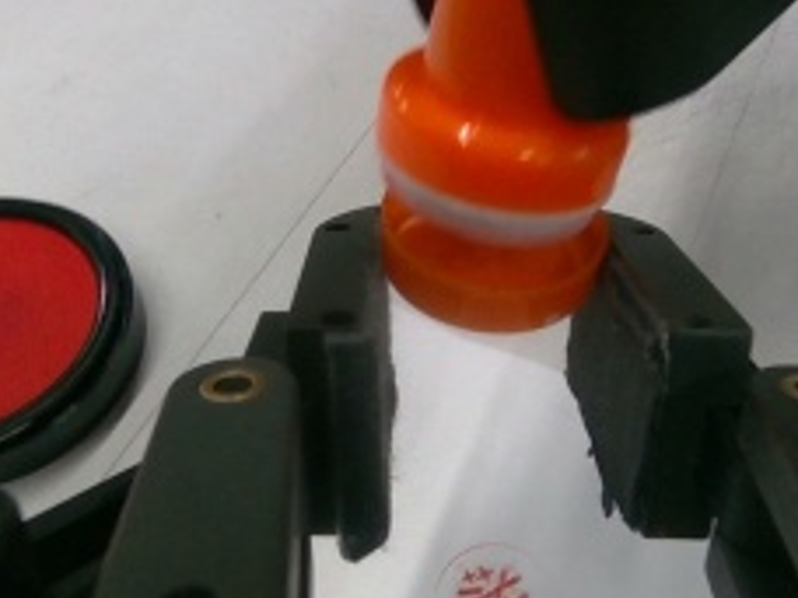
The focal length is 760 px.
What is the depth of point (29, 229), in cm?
17.4
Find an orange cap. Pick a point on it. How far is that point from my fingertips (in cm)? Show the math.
Where the fingertips would meet: pixel (464, 313), depth ≈ 10.8 cm
Orange cap: pixel (498, 169), depth ≈ 7.6 cm
Forward = object depth - fingertip depth = 7.6 - 10.8 = -3.2 cm
Right of the fingertips ≈ 0.2 cm
Down from the fingertips ≈ -1.3 cm
Total distance = √(forward² + right² + down²) = √((-3.2)² + 0.2² + (-1.3)²) = 3.5 cm
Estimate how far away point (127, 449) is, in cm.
15.9
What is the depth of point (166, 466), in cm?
6.2
